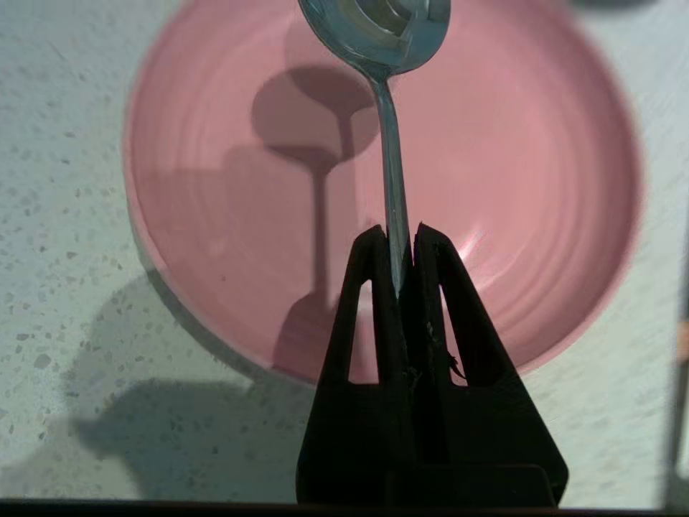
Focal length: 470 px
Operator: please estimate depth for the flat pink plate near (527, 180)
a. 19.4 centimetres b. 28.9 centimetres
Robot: a.
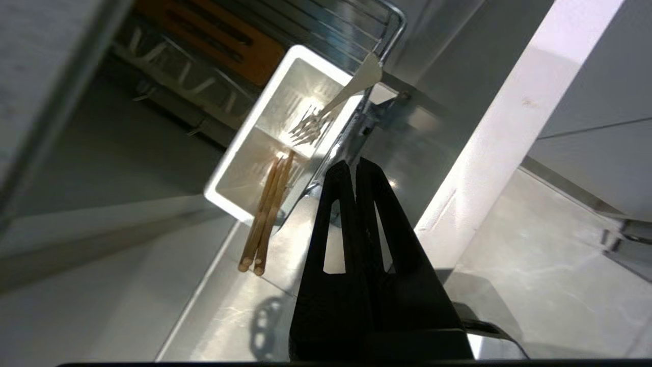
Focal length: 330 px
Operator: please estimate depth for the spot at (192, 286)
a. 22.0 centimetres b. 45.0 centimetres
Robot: b.
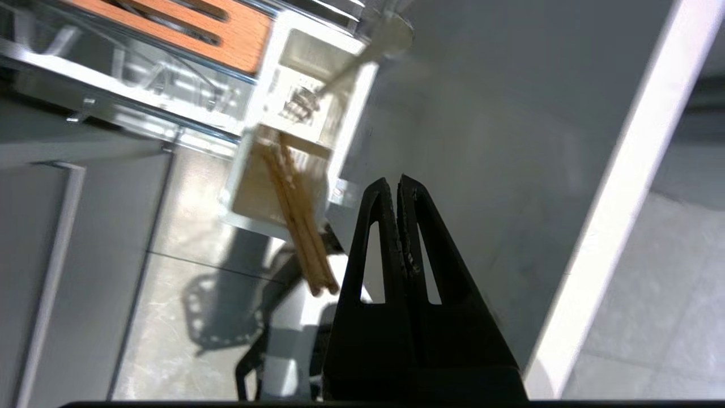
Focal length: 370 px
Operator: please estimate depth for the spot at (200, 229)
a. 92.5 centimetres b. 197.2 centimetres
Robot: a.
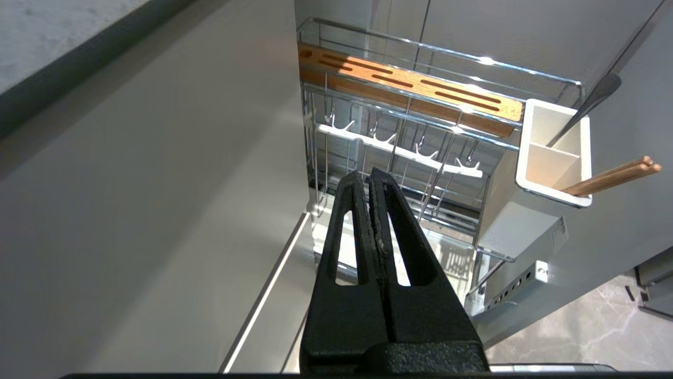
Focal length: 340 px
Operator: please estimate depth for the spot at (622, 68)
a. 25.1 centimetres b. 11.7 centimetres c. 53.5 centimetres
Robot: c.
